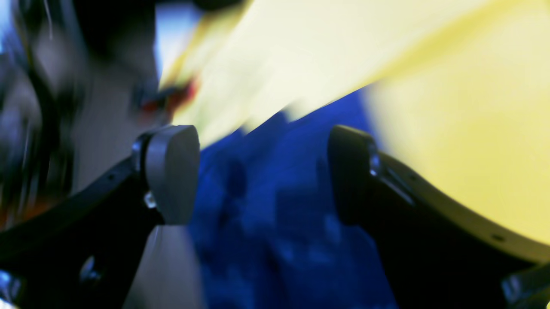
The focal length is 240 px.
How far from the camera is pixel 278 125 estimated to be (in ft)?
0.692

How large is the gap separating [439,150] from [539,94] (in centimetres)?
6.2

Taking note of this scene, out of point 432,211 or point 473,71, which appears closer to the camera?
point 432,211

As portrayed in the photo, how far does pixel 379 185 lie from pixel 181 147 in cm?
7.0

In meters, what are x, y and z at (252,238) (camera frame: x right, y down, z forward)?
(-0.021, 0.076, 0.215)

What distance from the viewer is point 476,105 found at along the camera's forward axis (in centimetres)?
15.0

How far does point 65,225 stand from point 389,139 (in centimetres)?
17.7

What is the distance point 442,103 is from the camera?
0.521ft

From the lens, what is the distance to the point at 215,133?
238 millimetres

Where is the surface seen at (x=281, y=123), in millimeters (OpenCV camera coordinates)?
(5, -28, 210)

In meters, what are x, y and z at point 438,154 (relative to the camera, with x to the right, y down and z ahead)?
(0.108, 0.000, 0.156)

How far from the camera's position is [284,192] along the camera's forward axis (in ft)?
0.677

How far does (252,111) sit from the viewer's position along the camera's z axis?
224mm

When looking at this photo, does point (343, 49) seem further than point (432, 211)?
Yes

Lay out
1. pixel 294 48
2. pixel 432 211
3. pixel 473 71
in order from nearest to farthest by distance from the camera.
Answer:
pixel 432 211 → pixel 473 71 → pixel 294 48

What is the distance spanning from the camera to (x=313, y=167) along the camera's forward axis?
7.69 inches

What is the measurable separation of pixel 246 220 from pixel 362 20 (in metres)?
0.200

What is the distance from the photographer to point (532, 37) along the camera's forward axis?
0.142 m

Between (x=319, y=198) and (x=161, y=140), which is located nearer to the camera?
(x=161, y=140)

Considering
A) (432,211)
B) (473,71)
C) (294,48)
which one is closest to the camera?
(432,211)

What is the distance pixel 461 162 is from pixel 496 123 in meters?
0.031

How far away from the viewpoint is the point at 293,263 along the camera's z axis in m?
0.197
